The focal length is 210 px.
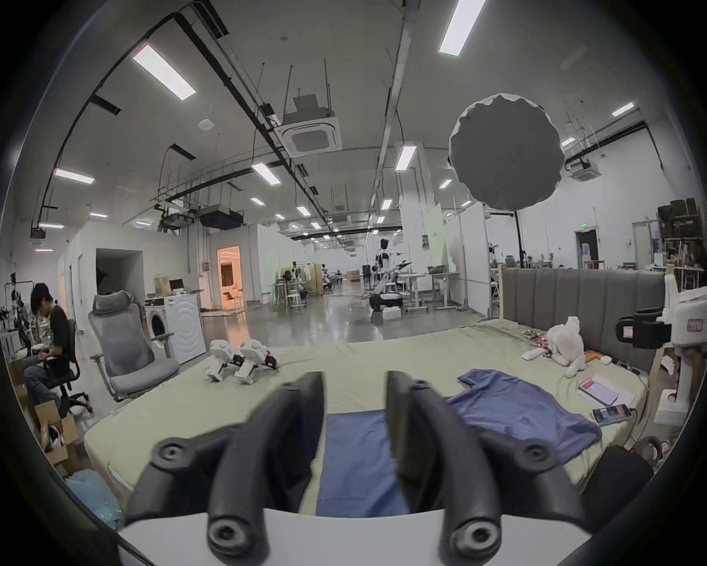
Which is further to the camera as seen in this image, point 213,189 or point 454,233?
point 213,189

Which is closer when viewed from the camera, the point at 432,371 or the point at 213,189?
the point at 432,371

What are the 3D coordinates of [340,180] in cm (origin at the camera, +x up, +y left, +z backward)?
(423.7, 55.5, -791.2)

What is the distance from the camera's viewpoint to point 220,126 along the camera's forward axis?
147.53 inches

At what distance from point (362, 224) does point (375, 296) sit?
4.681 m

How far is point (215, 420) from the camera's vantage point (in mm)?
484

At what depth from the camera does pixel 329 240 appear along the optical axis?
7.749 meters

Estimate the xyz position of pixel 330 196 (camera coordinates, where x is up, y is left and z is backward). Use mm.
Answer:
(3740, 1005, -8425)

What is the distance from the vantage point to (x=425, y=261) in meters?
5.913

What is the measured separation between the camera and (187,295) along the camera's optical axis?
211.4 cm

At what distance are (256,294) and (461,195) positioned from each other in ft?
27.701

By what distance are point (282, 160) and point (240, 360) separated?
4.628 metres

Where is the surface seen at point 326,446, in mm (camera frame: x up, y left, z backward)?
(-410, 68, -418)

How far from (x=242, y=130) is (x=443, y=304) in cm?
681.1

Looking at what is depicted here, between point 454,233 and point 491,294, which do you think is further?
point 454,233

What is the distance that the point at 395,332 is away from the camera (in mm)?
2945

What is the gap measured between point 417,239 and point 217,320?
620.4 centimetres

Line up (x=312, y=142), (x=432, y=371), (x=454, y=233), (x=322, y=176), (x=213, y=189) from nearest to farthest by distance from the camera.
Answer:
(x=432, y=371)
(x=312, y=142)
(x=454, y=233)
(x=213, y=189)
(x=322, y=176)

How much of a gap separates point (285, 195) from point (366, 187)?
338.9 cm

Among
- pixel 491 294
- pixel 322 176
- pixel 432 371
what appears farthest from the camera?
pixel 322 176

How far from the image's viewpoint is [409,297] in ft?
15.150

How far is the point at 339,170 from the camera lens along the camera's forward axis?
283.94 inches

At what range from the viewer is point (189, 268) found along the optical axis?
6.017 m
